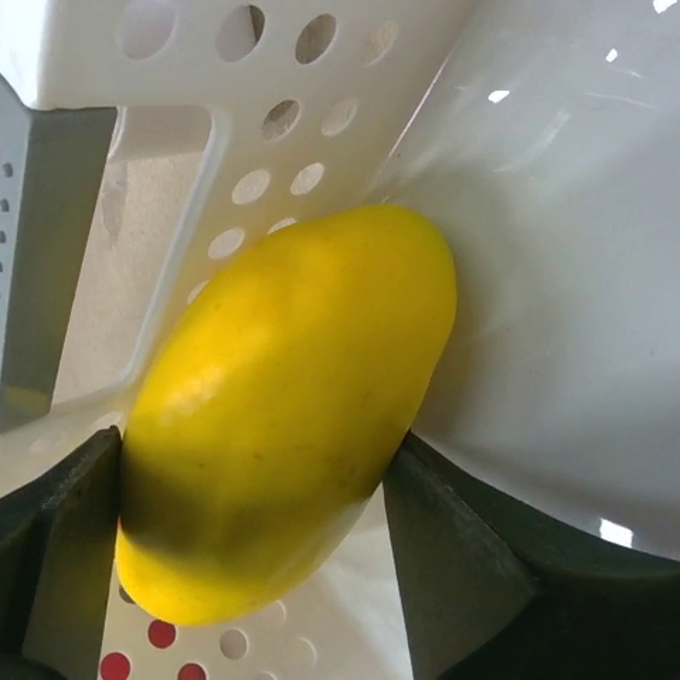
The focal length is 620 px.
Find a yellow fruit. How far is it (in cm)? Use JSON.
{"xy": [284, 388], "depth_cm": 11.2}
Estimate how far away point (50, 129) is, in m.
0.080
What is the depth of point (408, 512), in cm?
9.4
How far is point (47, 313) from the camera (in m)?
0.110
